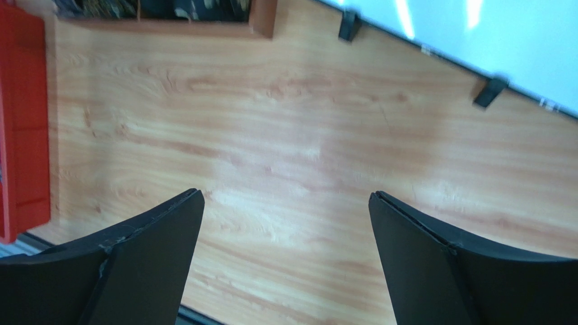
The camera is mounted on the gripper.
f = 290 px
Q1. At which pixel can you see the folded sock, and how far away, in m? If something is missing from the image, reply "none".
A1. none

Q2. How far away along the pointing direction is the whiteboard at x=482, y=36 from the gripper fingertips? Round it. Tell me briefly. If something is missing from the image, reply "none".
A2. About 0.16m.

